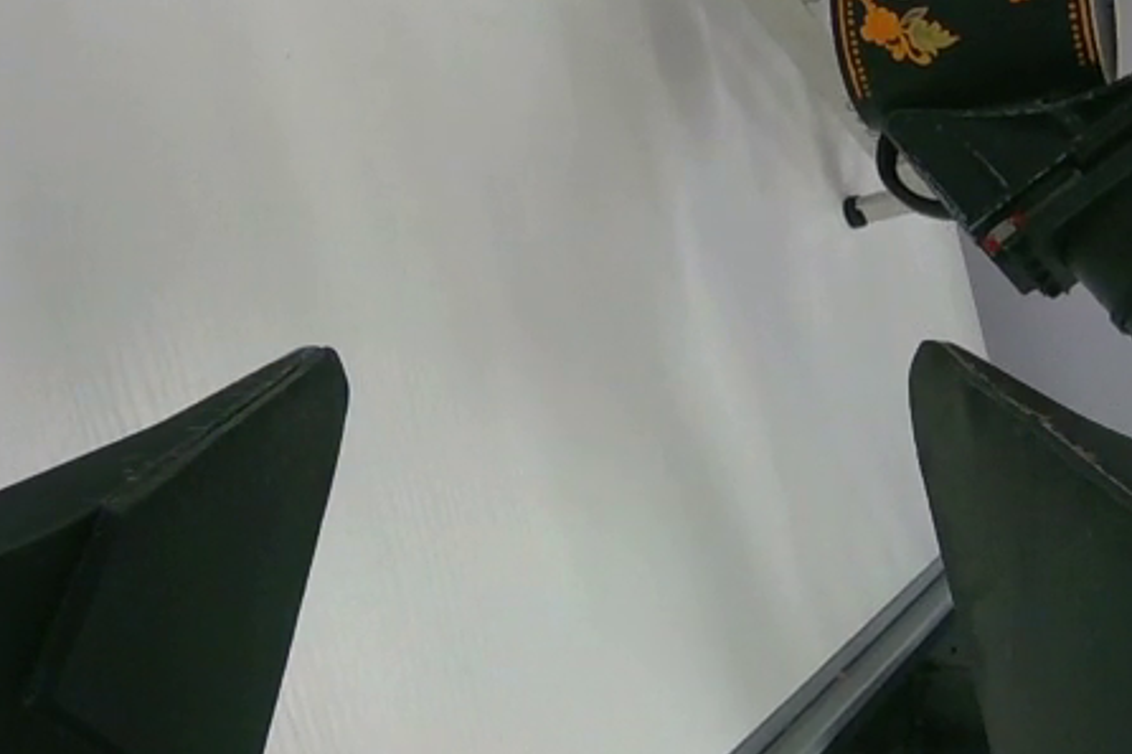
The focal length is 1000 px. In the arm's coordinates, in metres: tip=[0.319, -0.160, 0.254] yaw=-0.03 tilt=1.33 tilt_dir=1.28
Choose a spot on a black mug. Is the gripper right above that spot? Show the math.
Black mug: at (973, 1)
Where the gripper would land: (82, 485)
Gap right in the picture ≈ 0.262 m
Gap up in the picture ≈ 0.210 m
Picture right, in the arm's axes = (cos(yaw), sin(yaw)) = (cos(-0.03), sin(-0.03)) = (1.000, -0.030)
Picture up, in the arm's axes = (-sin(yaw), cos(yaw)) = (0.030, 1.000)
Move = gap right * picture right + gap up * picture up = 0.262 * (1.000, -0.030) + 0.210 * (0.030, 1.000) = (0.268, 0.202) m
Goal = tip + move = (0.319, -0.160) + (0.268, 0.202) = (0.587, 0.042) m
Length of the move = sqrt(0.268^2 + 0.202^2) = 0.336 m
Lined up (within 0.02 m)? 0.336 >= 0.02, so no
